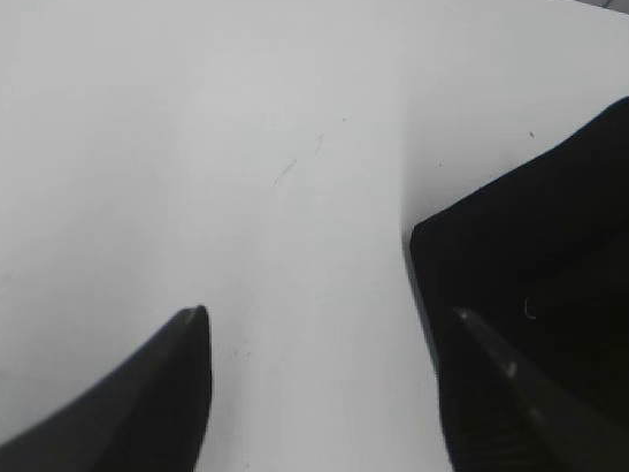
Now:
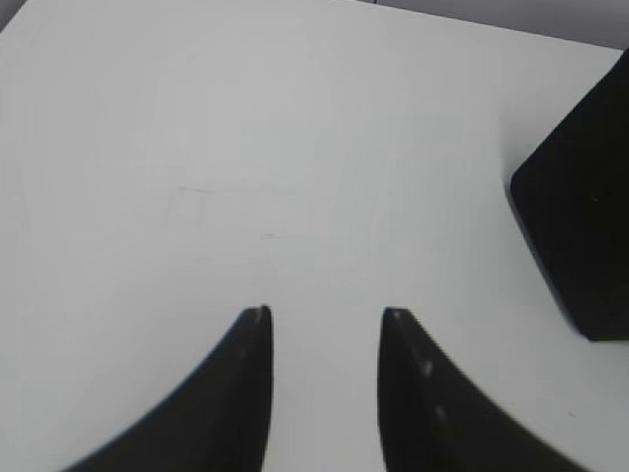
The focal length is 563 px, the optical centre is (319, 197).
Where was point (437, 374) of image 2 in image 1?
on the gripper
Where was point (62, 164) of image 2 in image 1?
out of view
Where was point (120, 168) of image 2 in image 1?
out of view
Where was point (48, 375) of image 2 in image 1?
out of view
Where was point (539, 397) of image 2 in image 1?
out of view
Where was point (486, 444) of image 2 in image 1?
on the gripper
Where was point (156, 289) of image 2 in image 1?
out of view
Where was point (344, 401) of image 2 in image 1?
out of view
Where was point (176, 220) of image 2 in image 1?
out of view
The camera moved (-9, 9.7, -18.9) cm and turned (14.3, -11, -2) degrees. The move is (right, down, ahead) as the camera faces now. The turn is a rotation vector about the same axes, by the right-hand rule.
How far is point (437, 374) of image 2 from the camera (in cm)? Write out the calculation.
Match in image 1: it moves with the camera, so can't triangulate
Depth ≈ 9.0 cm
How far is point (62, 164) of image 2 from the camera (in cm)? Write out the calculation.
Match in image 1: out of view, so can't triangulate
Depth ≈ 40.6 cm
